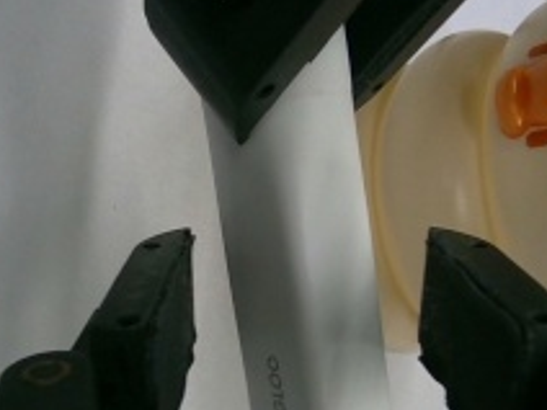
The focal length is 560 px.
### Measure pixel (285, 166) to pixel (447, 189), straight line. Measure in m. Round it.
Around 0.07 m.

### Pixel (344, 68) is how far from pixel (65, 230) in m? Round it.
It's about 0.08 m.

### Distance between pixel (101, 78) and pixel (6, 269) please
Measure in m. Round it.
About 0.05 m apart.

